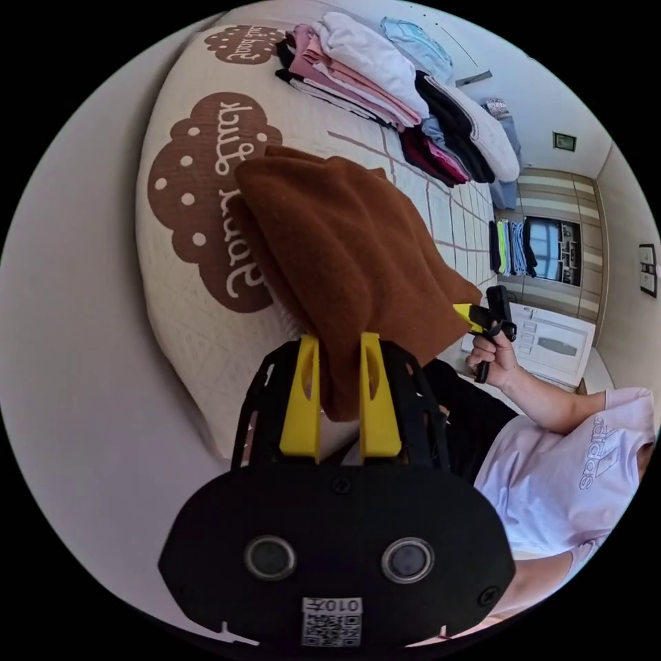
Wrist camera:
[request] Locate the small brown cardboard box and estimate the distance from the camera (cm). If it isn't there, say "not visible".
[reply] not visible
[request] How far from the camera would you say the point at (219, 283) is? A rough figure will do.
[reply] 23 cm
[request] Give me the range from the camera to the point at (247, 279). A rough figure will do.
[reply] 25 cm
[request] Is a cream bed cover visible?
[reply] yes
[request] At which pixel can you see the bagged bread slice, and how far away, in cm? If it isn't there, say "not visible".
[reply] not visible
